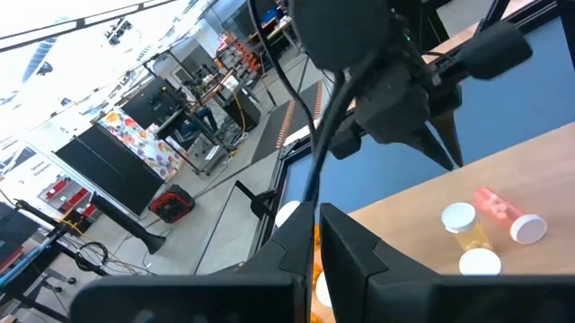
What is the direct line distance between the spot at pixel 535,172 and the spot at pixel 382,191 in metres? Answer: 0.22 m
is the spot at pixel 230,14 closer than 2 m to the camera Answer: Nope
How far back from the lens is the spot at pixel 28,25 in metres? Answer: 2.83 m
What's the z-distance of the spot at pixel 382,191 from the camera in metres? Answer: 0.48 m
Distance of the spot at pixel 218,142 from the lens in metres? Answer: 4.28 m
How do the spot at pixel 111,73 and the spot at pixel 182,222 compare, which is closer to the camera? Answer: The spot at pixel 182,222
